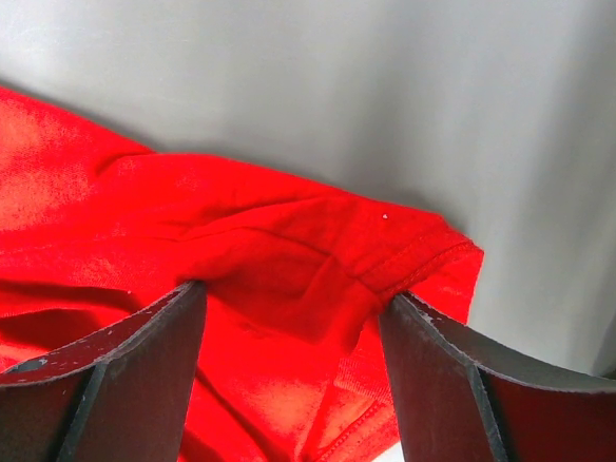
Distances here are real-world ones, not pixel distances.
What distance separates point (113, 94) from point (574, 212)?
0.575 feet

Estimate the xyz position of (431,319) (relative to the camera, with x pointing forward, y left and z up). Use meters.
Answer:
(0.104, -0.031, -0.022)

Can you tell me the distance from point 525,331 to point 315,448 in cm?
10.3

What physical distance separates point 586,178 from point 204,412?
0.579 ft

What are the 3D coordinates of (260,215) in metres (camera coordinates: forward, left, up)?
(0.140, 0.016, 0.005)

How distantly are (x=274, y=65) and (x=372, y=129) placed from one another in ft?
0.133

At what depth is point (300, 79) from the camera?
5.61 inches

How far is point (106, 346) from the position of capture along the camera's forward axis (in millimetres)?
84

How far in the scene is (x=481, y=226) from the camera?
6.27 inches

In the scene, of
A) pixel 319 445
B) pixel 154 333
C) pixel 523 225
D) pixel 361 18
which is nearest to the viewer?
pixel 154 333

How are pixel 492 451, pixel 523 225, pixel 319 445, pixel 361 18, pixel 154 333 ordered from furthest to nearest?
pixel 319 445 → pixel 523 225 → pixel 361 18 → pixel 154 333 → pixel 492 451

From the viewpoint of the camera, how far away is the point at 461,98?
0.146 meters

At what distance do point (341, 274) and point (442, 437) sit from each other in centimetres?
6.9

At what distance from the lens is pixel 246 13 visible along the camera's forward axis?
13.6 cm

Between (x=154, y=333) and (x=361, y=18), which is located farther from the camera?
(x=361, y=18)

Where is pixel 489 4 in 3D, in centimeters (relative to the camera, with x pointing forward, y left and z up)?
(13.8, -6.1, 7.5)

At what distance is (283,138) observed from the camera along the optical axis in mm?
148

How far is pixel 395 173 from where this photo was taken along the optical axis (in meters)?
0.153

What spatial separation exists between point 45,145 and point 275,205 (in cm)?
8.2

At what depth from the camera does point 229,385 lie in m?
0.167

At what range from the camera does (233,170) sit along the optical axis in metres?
0.141

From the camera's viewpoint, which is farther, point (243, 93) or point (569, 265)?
point (569, 265)

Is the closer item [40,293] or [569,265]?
[40,293]
